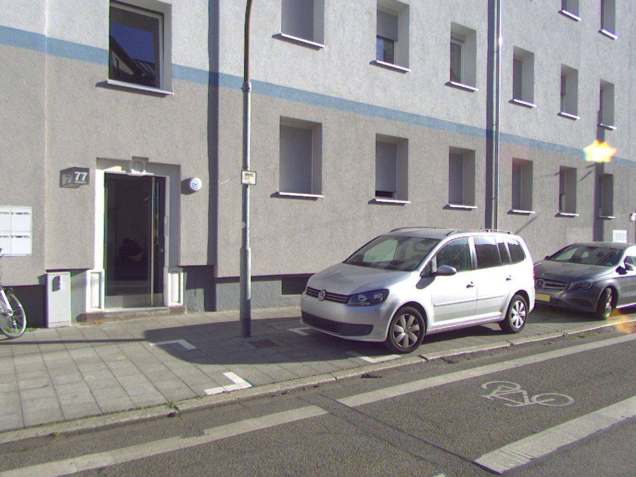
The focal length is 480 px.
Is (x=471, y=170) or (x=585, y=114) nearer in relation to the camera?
(x=471, y=170)

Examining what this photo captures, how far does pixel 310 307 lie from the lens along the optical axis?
6.79 m

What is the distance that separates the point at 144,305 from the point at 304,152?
14.5ft

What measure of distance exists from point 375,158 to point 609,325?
5.48m

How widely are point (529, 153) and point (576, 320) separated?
258 inches

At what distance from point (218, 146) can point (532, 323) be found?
6406mm

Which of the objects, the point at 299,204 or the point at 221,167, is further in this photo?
the point at 299,204

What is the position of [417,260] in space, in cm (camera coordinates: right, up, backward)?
(142, -31, -695)

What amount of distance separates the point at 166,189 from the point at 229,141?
142cm

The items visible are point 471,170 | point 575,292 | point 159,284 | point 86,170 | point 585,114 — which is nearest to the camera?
point 86,170

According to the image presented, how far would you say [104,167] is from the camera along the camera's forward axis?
769 cm

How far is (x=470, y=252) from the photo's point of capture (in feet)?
24.2

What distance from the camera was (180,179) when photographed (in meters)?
8.32

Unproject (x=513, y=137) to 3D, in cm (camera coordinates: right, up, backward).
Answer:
(544, 273, -1371)

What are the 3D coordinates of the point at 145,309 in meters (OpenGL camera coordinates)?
(-2.93, -1.15, -7.99)

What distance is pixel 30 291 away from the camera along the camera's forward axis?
6972 mm

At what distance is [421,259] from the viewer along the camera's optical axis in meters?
6.85

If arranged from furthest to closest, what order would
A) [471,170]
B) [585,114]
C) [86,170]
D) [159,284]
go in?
[585,114] > [471,170] > [159,284] > [86,170]

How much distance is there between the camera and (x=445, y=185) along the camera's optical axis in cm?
1219

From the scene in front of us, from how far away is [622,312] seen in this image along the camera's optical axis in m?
10.2

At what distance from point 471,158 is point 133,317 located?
950cm

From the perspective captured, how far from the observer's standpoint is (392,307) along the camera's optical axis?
20.5 ft
